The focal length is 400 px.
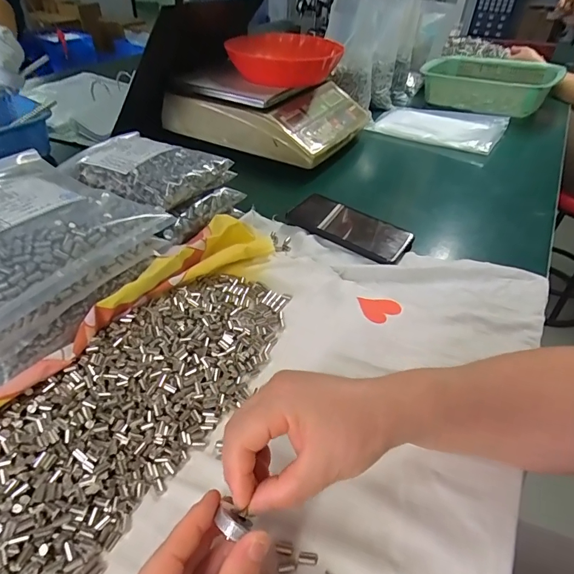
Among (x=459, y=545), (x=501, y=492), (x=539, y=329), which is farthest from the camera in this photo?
(x=539, y=329)

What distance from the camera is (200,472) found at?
0.977ft

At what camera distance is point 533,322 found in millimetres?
423

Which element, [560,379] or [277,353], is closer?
[560,379]

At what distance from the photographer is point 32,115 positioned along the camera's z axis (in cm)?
64.5

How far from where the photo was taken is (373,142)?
0.83 m

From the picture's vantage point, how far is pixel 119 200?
1.324 feet

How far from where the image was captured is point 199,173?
47.2 centimetres

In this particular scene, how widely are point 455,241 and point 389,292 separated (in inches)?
6.26

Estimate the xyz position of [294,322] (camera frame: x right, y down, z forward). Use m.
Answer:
(0.008, 0.038, 0.419)

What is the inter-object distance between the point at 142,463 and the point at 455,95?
1.00m

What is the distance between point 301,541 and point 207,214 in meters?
0.36

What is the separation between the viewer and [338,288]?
1.492ft

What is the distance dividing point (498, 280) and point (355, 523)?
1.094ft

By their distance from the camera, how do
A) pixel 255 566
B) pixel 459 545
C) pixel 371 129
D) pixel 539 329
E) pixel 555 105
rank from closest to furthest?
pixel 255 566, pixel 459 545, pixel 539 329, pixel 371 129, pixel 555 105

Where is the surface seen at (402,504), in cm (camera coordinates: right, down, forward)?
(8.2, 15.4, 28.4)

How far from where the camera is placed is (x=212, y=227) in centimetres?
47.7

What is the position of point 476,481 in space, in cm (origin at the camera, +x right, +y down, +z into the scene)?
(14.2, 14.5, 29.9)

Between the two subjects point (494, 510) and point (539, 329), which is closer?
point (494, 510)

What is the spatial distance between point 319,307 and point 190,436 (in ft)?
0.62

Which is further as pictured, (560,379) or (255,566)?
(560,379)

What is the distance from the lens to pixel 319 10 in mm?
1367

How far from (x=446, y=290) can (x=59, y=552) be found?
1.375ft
